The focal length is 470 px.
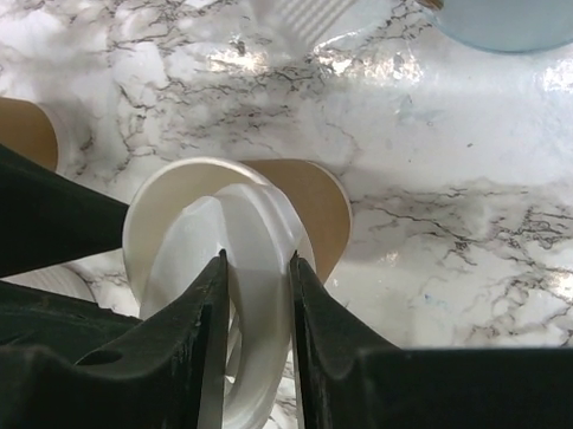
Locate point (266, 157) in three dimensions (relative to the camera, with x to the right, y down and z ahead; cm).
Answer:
(-1.1, -3.3, 26.6)

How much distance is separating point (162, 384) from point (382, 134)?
19.7 cm

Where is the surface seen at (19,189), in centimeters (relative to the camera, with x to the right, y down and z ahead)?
(-11.0, -1.0, 18.9)

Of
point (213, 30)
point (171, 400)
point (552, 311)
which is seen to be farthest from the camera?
point (213, 30)

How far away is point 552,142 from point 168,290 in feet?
0.581

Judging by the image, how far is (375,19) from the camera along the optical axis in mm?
227

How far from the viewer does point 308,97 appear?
0.249 metres

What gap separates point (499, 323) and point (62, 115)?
0.309 meters

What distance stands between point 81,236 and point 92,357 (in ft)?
0.481

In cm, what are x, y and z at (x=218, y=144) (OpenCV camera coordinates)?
(-4.1, -4.2, 27.8)

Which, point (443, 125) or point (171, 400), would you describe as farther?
point (443, 125)

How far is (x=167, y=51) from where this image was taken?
28.0 centimetres

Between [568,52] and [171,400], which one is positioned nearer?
[171,400]

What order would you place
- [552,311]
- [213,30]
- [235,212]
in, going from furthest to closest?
1. [213,30]
2. [552,311]
3. [235,212]

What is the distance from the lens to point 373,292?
255mm

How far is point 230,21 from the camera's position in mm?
259

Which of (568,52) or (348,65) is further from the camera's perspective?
(348,65)

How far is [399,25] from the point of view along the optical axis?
22.3 cm

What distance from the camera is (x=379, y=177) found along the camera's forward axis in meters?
0.241

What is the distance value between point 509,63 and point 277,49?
4.56 inches

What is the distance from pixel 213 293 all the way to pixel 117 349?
34 mm

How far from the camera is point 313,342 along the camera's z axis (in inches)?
3.24

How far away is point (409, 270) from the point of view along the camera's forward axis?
0.801 feet
